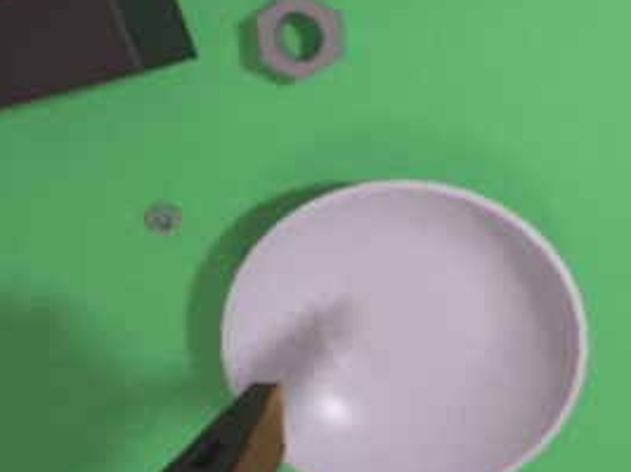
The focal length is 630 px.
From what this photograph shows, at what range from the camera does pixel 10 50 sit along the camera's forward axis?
20.3 cm

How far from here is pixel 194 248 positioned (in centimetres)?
26.4

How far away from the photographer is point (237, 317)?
0.784ft

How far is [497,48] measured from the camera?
0.208 meters

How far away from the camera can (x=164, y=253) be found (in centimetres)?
26.7

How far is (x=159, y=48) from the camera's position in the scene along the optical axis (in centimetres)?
21.0

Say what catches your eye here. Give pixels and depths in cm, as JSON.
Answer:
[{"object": "bowl", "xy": [407, 338], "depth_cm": 25.5}, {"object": "block", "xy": [3, 50], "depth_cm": 20.4}, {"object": "nut", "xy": [277, 41], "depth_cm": 21.7}]
